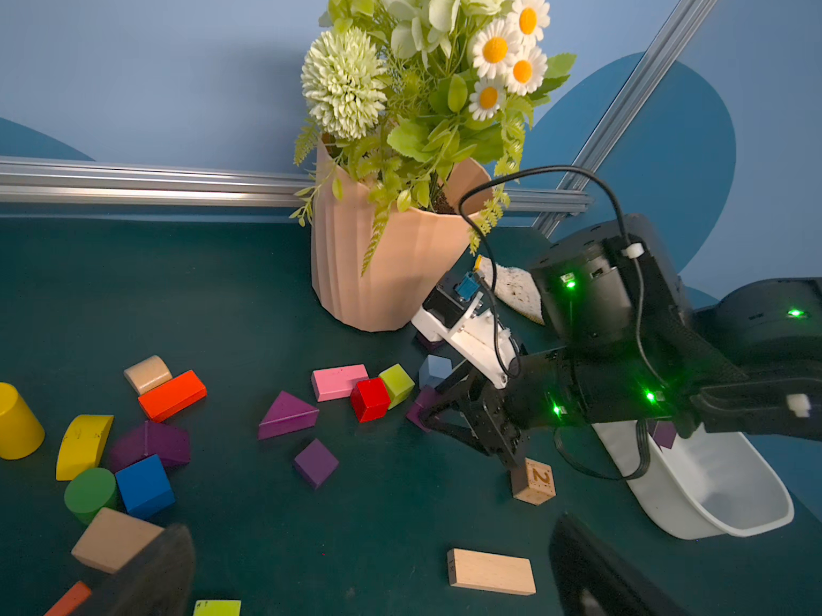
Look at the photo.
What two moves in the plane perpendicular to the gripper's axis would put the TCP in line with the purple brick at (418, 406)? 2.0 inches to the right, 5.9 inches down.
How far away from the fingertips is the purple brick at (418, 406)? 11.0 inches.
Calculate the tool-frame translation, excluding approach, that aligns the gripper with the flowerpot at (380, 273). 0.5 inches to the right, 1.5 inches down.
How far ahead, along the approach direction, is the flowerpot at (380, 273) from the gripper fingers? 11.5 inches.
